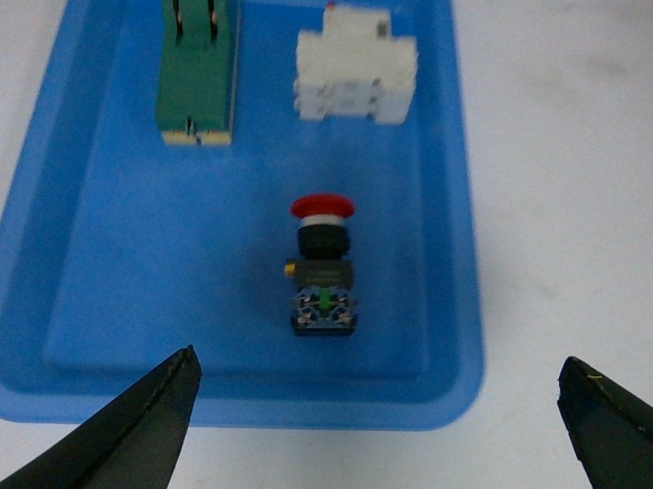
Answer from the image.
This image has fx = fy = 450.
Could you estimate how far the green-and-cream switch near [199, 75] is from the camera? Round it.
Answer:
I'd say 28 cm.
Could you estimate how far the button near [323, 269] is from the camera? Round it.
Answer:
I'd say 24 cm.
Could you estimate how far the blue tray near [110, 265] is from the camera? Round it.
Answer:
I'd say 27 cm.
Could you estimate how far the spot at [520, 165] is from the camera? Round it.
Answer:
I'd say 31 cm.
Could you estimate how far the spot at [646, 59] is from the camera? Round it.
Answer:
I'd say 36 cm.
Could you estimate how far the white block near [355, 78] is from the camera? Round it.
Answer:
I'd say 28 cm.
